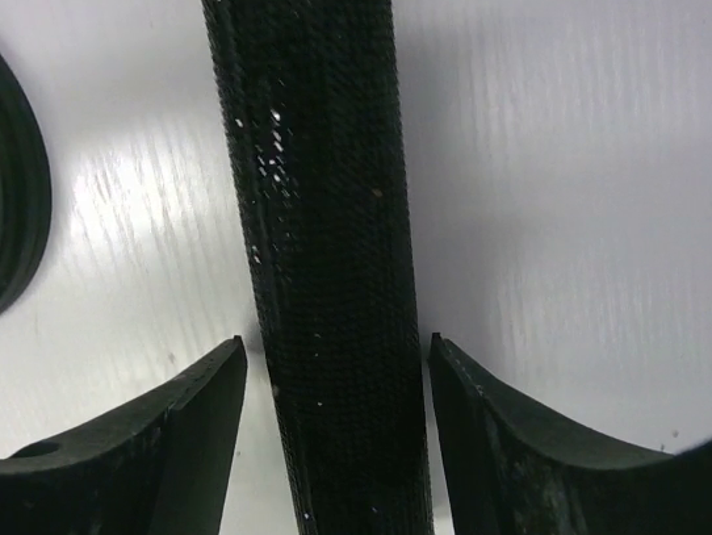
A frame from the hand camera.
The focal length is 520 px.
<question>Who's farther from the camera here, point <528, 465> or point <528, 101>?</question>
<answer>Point <528, 101></answer>
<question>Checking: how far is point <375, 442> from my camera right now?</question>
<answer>12.7 cm</answer>
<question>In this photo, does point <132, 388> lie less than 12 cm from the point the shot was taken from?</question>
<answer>No</answer>
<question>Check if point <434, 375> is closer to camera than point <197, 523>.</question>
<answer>No</answer>
